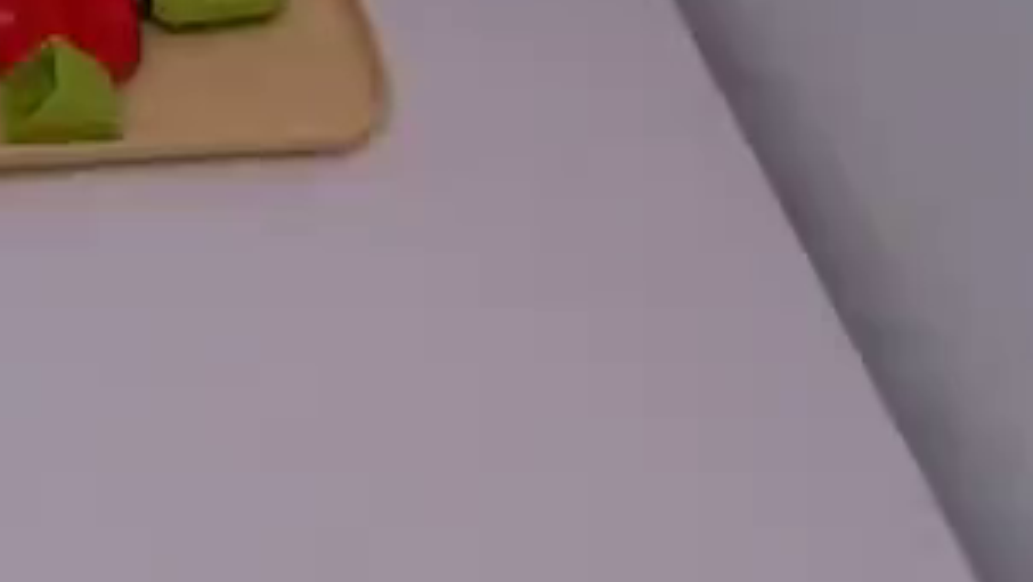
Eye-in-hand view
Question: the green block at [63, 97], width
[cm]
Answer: 4.2

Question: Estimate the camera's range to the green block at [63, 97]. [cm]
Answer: 48.6

